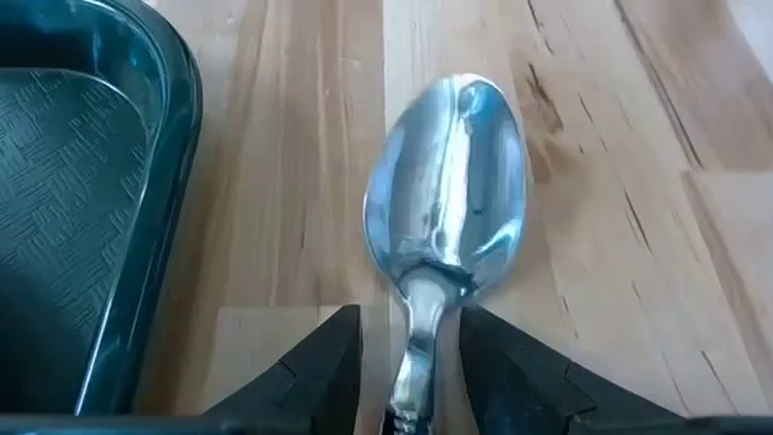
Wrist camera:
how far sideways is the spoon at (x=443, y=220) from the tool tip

6 millimeters right

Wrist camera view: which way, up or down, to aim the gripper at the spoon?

up

